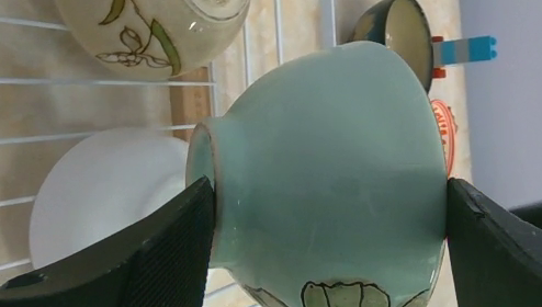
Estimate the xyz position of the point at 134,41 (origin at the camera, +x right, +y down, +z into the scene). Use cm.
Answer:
(-7.2, -6.0, 26.1)

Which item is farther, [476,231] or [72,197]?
[72,197]

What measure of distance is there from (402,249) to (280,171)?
0.04 meters

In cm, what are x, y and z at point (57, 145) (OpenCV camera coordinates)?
(-12.3, -0.5, 29.4)

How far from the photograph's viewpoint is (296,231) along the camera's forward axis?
0.469 ft

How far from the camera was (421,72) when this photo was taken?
53.9 cm

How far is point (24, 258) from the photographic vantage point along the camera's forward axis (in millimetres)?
282

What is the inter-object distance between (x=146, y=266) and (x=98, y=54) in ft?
0.68

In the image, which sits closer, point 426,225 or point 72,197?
point 426,225

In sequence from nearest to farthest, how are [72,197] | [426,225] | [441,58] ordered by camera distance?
[426,225]
[72,197]
[441,58]

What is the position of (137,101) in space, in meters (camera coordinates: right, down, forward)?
(-0.088, -0.035, 0.331)

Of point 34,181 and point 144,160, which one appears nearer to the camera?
point 144,160

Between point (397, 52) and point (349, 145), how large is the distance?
0.45 meters

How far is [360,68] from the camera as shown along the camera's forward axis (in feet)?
0.49

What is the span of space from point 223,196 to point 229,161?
11mm

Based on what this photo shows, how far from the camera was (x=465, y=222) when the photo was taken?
0.12 metres

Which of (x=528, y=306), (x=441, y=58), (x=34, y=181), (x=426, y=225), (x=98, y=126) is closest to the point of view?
(x=528, y=306)

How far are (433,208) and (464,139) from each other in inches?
29.51

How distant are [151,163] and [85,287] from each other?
186 mm

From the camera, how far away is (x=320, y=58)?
156 millimetres

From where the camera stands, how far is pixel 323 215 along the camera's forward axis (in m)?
0.14

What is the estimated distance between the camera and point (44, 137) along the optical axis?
0.29 meters

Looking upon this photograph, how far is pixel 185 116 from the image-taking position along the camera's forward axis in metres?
0.35
